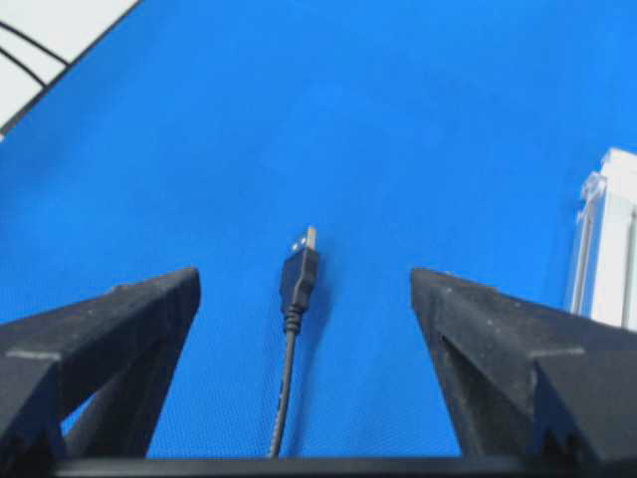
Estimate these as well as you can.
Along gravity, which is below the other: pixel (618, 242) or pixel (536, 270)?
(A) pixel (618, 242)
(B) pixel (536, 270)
B
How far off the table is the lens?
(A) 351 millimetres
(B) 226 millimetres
B
